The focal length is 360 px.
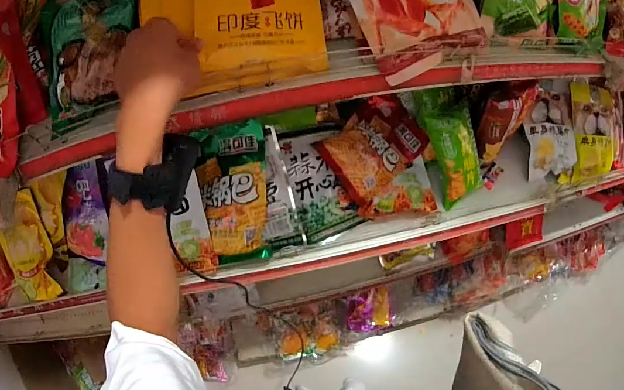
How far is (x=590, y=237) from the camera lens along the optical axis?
48.15 inches

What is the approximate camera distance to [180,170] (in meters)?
0.316

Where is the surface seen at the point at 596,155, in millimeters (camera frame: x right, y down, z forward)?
(640, -93, 628)

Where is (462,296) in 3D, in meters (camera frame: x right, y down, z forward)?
(0.527, 0.360, 1.165)

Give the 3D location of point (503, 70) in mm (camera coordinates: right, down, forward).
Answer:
(248, -166, 407)

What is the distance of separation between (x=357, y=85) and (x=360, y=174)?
251 millimetres

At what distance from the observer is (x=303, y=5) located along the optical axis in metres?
0.361

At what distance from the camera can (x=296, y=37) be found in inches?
14.12

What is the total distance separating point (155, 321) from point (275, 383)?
3.660 ft

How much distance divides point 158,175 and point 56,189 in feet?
1.272

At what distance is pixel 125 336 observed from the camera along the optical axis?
26.4cm

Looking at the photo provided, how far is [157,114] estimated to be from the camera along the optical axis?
251 millimetres

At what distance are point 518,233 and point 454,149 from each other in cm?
47.8

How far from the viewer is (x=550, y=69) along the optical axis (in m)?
0.420

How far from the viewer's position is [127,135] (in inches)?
9.84

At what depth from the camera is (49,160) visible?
0.339 m
